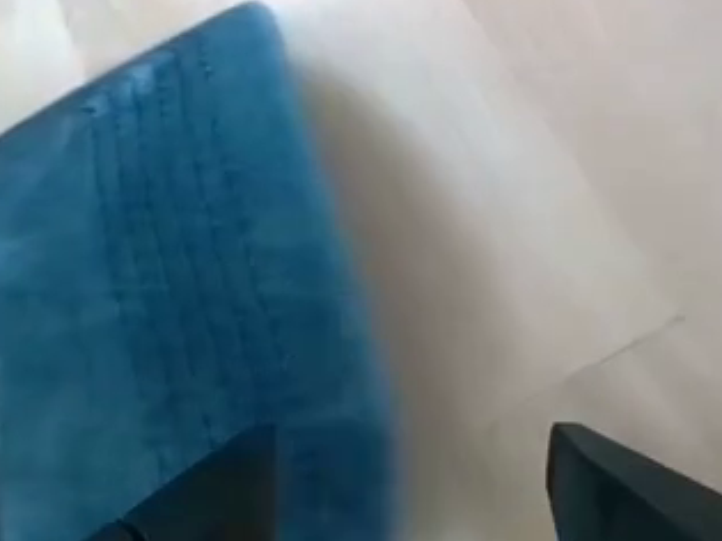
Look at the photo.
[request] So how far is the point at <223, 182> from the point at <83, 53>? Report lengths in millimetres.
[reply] 106 mm or so.
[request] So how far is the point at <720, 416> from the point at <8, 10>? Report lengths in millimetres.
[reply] 244 mm or so.
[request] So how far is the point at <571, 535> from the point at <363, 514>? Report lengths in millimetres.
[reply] 46 mm or so.
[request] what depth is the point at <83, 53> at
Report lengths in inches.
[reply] It's roughly 8.8 in from the lens.
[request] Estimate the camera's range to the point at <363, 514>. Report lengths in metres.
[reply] That's 0.131 m.
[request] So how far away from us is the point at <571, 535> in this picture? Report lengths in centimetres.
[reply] 9.5 cm.
